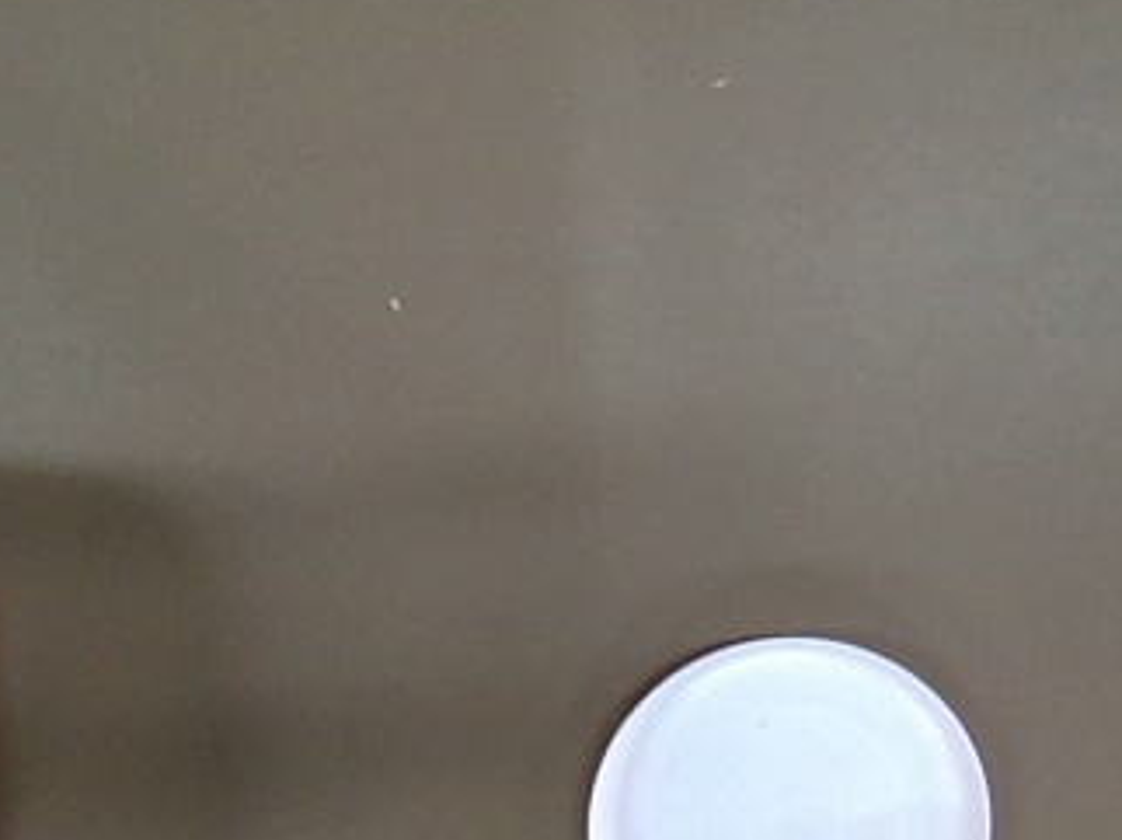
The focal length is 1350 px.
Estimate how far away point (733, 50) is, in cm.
57.0
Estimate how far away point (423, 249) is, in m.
0.582
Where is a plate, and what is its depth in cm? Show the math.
Position in the image: (789, 775)
Endpoints: (590, 829), (991, 829)
Size in the image = 991 - 590 = 401 px
Actual size ≈ 18.4 cm
Depth = focal length * actual size / size in the image = 1350 * 18.4 / 401 = 61.9 cm
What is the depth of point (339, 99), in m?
0.570
